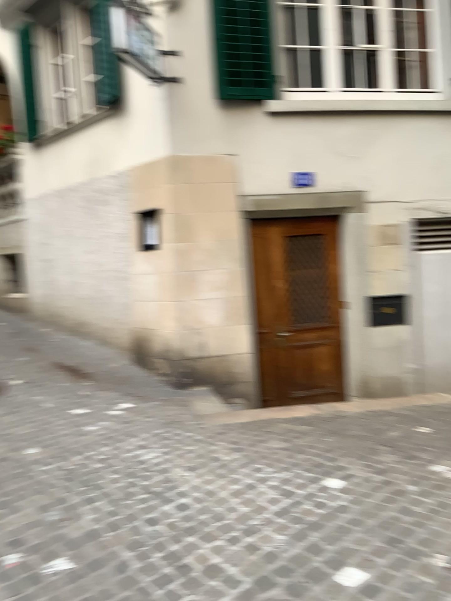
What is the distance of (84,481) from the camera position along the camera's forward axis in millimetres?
2959

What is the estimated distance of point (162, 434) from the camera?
3686 mm

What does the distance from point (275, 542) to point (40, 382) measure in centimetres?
341

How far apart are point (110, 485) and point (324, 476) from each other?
1229 mm

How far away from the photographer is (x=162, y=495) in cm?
274

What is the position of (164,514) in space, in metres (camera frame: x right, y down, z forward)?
(-0.30, 1.12, 2.55)

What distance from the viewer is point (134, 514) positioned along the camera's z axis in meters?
2.57

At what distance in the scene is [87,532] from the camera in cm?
243

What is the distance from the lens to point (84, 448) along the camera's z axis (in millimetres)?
3439

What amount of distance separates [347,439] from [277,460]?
632mm

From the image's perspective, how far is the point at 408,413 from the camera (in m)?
4.07

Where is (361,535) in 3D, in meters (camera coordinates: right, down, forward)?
(0.62, 1.09, 2.27)

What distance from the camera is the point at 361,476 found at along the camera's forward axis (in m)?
2.86

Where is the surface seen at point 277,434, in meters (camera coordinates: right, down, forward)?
(0.38, 1.01, 3.63)

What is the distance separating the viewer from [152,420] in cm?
403
